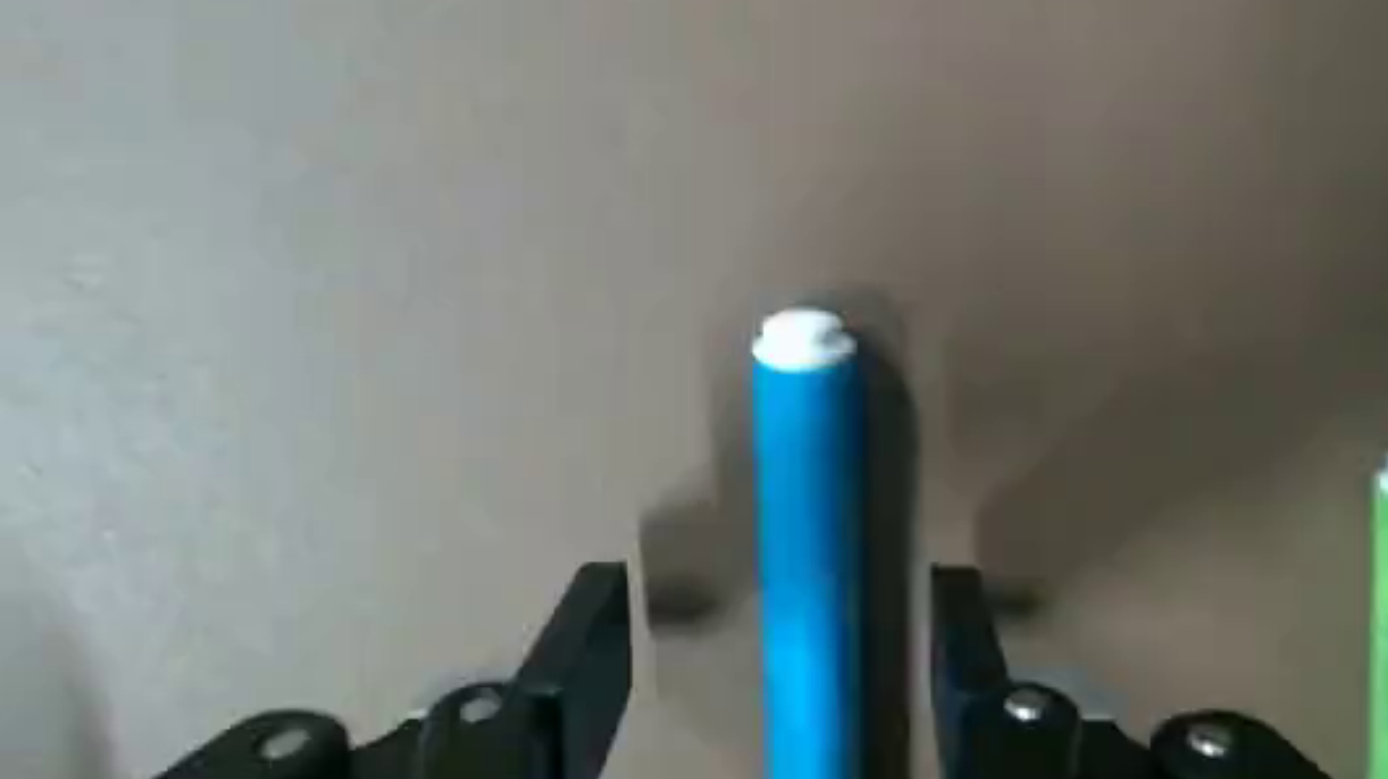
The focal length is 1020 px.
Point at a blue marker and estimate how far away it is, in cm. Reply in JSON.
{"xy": [811, 398], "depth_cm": 14.3}
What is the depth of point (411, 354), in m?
0.15
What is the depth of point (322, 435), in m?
0.15
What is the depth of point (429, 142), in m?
0.15
